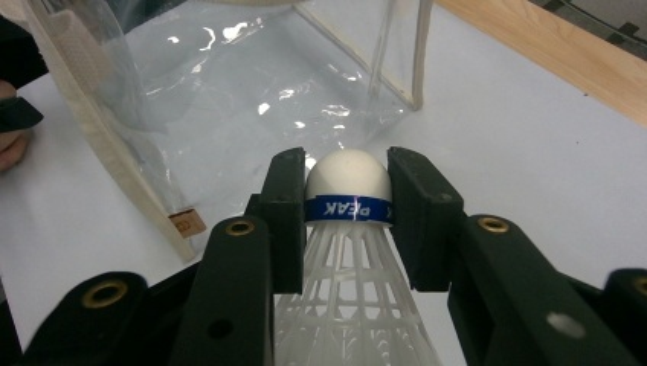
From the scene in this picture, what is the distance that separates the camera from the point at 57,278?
0.267 metres

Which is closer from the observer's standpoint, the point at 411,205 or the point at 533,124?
the point at 411,205

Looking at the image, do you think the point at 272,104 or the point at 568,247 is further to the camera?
the point at 272,104

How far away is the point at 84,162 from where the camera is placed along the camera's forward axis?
12.42 inches

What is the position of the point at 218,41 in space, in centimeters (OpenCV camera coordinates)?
(-11.5, -15.6, 36.7)

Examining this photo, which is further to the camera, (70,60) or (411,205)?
(70,60)

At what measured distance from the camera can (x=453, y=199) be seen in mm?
78

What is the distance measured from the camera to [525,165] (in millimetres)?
274

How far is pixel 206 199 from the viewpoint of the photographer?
11.30 inches

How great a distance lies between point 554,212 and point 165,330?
0.929 feet

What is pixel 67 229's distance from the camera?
28.6cm

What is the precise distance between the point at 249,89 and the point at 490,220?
0.998ft

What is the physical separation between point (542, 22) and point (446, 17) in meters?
0.112

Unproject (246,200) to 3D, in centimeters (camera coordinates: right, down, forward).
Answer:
(-6.5, 1.5, 28.2)

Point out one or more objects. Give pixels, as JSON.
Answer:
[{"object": "blue band", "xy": [350, 209]}]

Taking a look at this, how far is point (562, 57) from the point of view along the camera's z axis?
34.3 cm

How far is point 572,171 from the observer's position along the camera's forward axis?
0.877 ft
